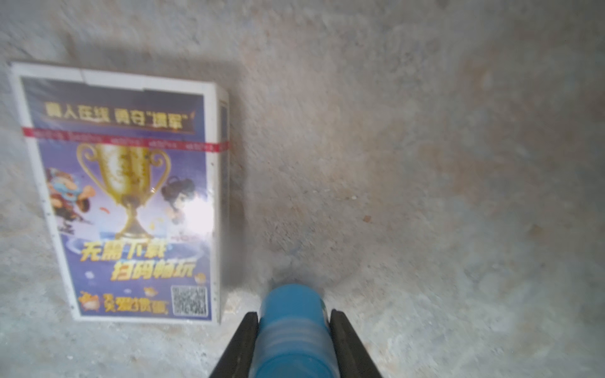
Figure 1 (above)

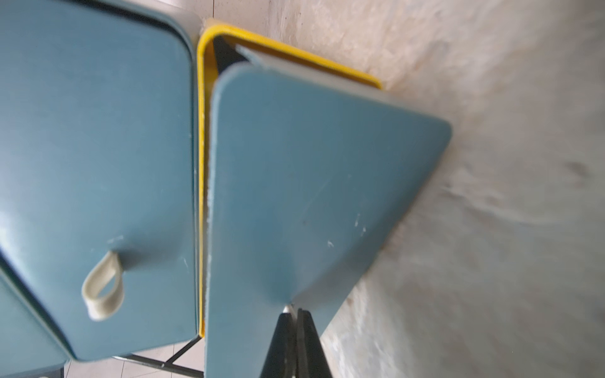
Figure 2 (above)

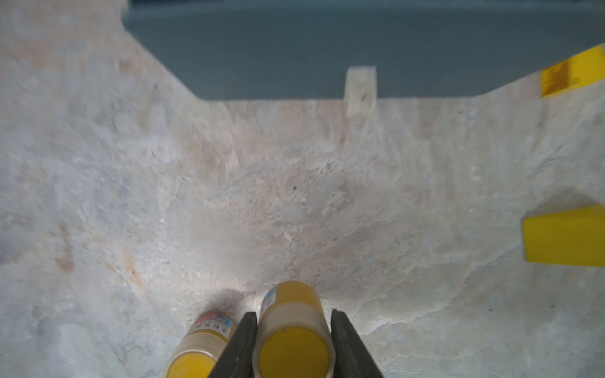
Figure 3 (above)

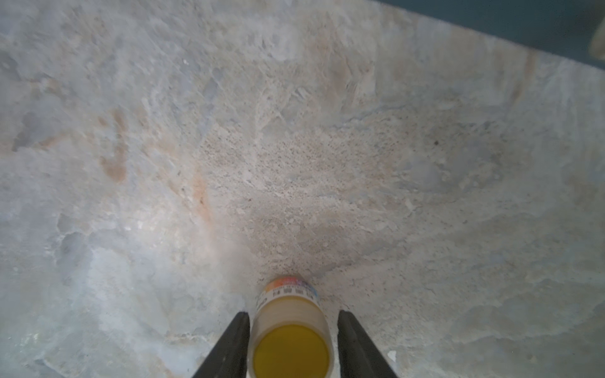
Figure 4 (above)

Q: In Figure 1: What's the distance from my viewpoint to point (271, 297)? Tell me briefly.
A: Roughly 10.1 cm from the viewpoint.
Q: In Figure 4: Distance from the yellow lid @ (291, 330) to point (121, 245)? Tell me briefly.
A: About 9.1 cm apart.
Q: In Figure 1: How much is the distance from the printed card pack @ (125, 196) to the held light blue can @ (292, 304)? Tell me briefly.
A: I get 7.6 cm.
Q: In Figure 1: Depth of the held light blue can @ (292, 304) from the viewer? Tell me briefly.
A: Maybe 9.2 cm.
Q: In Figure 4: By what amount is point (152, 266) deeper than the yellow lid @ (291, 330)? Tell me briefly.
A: Around 2.8 cm, I think.
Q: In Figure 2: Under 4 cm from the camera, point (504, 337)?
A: No.
